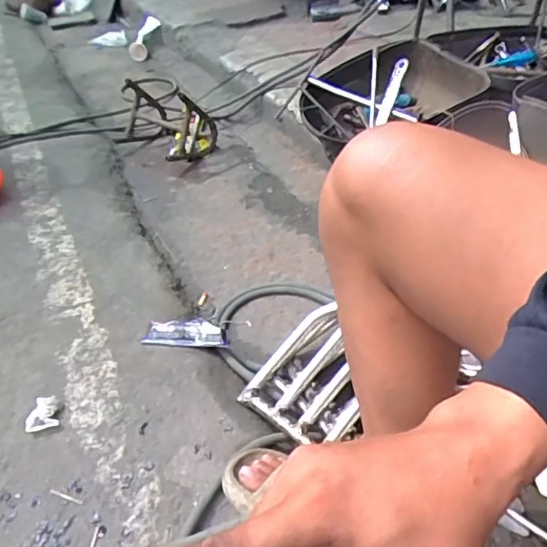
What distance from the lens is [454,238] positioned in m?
0.381

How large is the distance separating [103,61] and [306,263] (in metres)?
1.751

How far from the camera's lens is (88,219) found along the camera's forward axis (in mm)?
1368

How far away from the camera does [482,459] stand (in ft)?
0.832

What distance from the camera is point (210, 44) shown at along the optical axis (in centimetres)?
214.6

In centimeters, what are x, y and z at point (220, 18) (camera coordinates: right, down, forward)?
(-22.5, -108.4, 229.3)

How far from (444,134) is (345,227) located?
10.5 centimetres

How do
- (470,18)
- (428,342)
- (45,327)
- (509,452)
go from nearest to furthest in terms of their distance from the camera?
(509,452) → (428,342) → (45,327) → (470,18)

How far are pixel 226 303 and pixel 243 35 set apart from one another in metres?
1.434

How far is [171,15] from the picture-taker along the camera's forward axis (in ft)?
8.110

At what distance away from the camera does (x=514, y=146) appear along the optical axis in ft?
3.536

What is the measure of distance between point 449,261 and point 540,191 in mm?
79

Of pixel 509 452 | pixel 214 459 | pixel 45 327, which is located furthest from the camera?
pixel 45 327

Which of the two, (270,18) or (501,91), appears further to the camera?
(270,18)

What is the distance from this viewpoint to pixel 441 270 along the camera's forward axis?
15.70 inches

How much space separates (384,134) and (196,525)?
0.548 m

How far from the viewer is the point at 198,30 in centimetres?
223.7

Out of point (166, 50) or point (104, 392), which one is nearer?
point (104, 392)

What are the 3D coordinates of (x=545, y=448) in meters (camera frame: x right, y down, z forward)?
(0.131, 0.084, 0.260)

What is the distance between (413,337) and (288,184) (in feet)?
3.555

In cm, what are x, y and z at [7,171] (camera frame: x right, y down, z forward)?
(-78.0, -30.0, 158.4)

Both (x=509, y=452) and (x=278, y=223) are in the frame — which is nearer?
(x=509, y=452)

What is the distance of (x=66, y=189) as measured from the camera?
147.6cm
